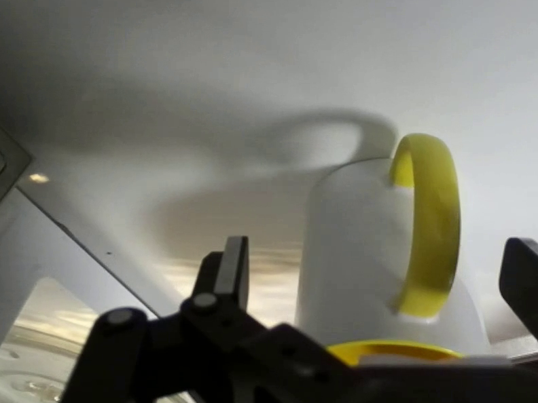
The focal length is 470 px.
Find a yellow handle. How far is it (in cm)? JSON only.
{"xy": [422, 167], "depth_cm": 16.9}
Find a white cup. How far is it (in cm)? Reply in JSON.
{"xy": [383, 294], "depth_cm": 17.0}
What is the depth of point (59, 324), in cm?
30.5
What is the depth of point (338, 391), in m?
0.079
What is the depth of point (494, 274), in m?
0.280
